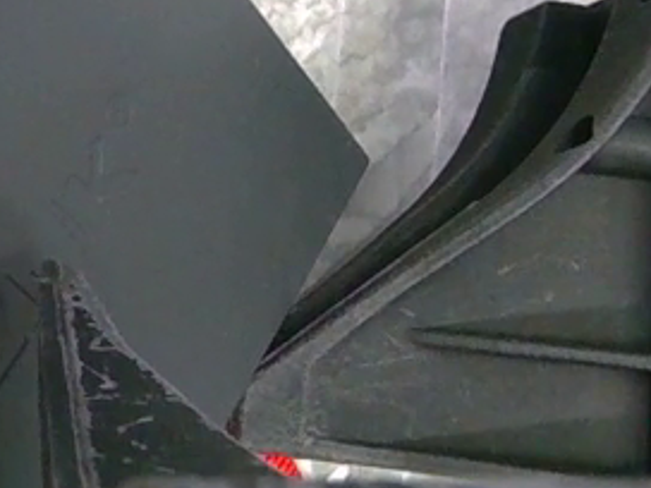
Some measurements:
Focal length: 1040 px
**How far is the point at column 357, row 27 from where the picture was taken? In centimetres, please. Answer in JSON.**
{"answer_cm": 24.9}

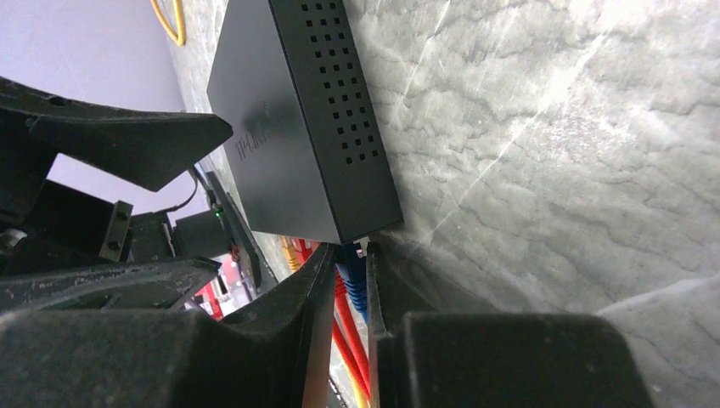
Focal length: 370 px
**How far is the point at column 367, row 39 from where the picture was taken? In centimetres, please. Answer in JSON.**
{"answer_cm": 11.6}

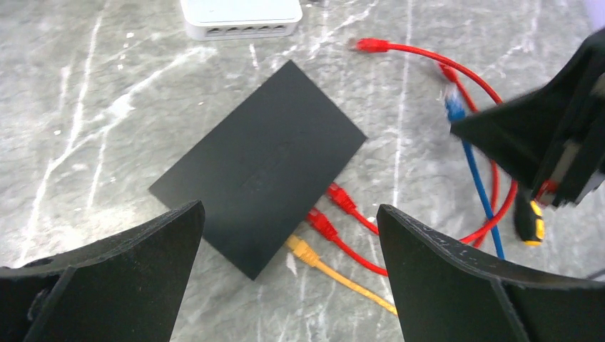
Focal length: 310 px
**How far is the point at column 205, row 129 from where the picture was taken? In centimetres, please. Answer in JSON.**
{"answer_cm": 25.6}

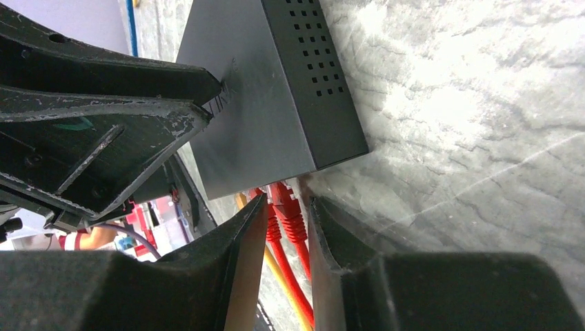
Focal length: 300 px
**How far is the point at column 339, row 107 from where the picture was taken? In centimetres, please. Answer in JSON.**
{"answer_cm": 10.7}

